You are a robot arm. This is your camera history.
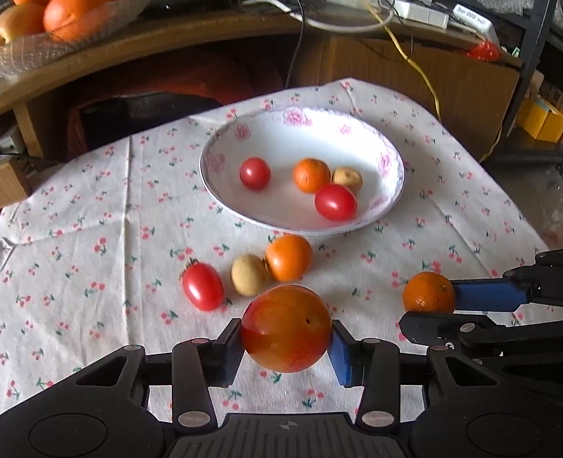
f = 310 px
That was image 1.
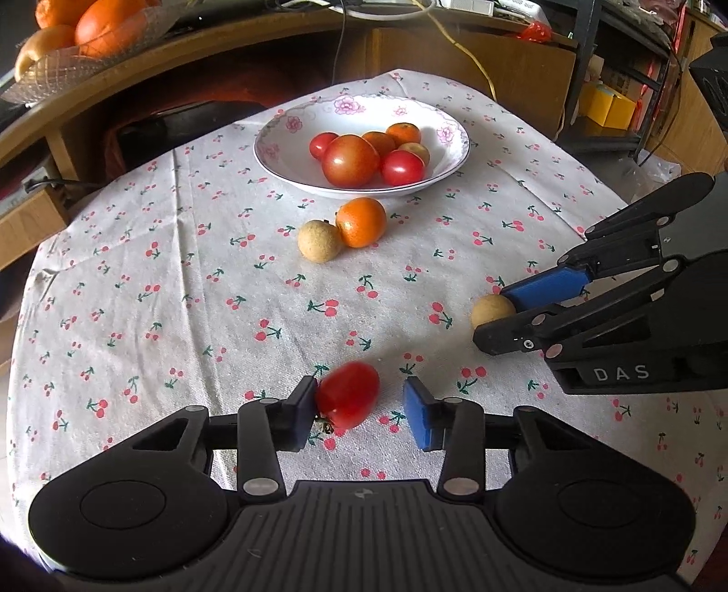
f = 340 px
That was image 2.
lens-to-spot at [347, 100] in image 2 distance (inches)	11.8
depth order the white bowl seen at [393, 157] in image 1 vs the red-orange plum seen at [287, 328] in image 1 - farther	white bowl
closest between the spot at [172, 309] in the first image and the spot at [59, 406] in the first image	spot at [59, 406] in the first image
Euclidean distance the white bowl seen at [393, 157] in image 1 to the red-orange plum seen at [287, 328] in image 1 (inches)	8.3
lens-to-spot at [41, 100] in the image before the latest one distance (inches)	10.8
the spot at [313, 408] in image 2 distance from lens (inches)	5.1
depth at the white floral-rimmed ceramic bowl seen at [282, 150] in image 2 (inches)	10.5
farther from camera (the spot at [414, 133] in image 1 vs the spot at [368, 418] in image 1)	spot at [414, 133] in image 1
